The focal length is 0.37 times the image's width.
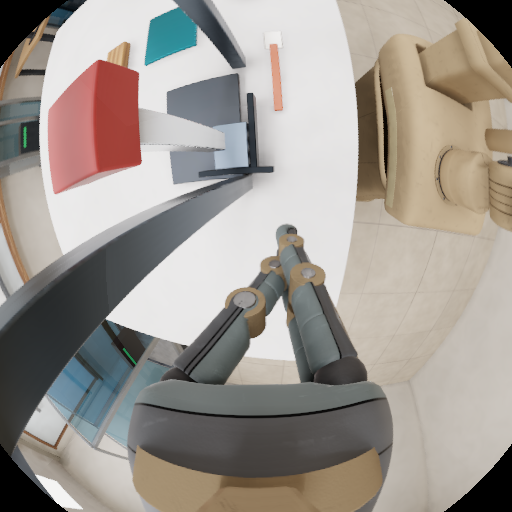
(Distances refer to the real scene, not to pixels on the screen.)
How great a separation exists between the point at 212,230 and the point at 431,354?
10.786ft

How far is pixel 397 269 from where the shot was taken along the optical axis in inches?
48.96

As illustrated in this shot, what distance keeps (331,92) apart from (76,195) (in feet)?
2.63

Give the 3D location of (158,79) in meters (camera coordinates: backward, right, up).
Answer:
(-0.260, -0.221, 0.400)

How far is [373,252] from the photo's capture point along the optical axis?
1225 millimetres

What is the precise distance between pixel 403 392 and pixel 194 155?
3818 millimetres

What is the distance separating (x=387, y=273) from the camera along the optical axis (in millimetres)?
1277

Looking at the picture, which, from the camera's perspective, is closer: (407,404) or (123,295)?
(123,295)

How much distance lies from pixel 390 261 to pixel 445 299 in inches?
40.65

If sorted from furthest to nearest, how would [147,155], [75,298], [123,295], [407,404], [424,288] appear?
[407,404] → [424,288] → [147,155] → [123,295] → [75,298]

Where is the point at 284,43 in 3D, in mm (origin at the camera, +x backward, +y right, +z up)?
(-200, 55, 410)

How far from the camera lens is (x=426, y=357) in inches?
67.38

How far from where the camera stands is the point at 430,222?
26.2 cm

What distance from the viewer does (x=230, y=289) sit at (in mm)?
489

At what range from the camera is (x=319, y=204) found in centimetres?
35.2

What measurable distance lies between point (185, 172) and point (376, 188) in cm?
47.9

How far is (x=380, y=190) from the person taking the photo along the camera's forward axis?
41.2 cm

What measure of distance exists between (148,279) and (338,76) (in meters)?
0.71

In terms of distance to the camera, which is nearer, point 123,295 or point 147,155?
point 123,295

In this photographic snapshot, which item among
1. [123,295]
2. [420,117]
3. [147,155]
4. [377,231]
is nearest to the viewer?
[123,295]

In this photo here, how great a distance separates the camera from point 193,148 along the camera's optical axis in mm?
162

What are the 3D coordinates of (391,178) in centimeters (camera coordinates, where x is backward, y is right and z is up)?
(-31.8, 29.3, 16.8)
